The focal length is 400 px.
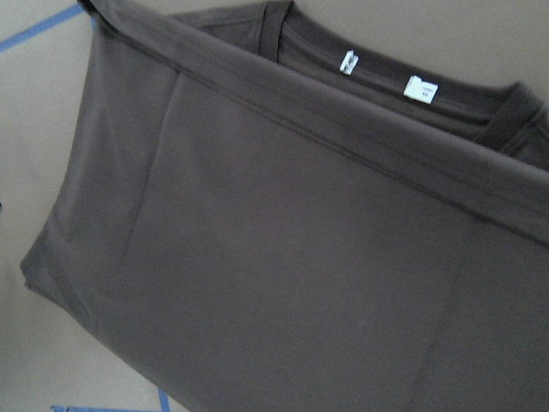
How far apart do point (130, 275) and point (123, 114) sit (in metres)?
0.150

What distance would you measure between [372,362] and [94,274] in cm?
26.9

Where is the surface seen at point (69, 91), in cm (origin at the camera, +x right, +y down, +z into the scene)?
(-20.1, -11.2, 39.5)

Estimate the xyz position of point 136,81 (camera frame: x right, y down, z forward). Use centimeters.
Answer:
(-12.4, -11.3, 36.3)

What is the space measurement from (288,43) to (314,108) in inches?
2.18

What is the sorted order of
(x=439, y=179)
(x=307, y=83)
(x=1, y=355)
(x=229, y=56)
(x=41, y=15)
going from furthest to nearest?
(x=1, y=355)
(x=41, y=15)
(x=229, y=56)
(x=307, y=83)
(x=439, y=179)

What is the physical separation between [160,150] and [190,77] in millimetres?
69

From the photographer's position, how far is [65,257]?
40.5 cm

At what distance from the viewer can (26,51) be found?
413 millimetres

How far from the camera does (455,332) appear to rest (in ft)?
0.908

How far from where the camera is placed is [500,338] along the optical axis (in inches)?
10.48

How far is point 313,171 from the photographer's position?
1.008ft

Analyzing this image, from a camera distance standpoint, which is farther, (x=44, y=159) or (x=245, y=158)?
(x=44, y=159)

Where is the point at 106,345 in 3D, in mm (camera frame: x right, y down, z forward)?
(-167, 139, 400)

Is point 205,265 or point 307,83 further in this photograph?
point 205,265

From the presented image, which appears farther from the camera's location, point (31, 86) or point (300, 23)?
point (31, 86)

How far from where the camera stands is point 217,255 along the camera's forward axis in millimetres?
344

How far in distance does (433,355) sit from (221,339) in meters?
0.170

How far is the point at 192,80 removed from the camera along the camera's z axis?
34.2 centimetres

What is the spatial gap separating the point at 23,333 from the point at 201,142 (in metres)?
0.308

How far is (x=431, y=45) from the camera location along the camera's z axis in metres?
0.273

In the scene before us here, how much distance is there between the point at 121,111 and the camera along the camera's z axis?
0.372m

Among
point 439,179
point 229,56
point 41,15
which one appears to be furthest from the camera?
point 41,15
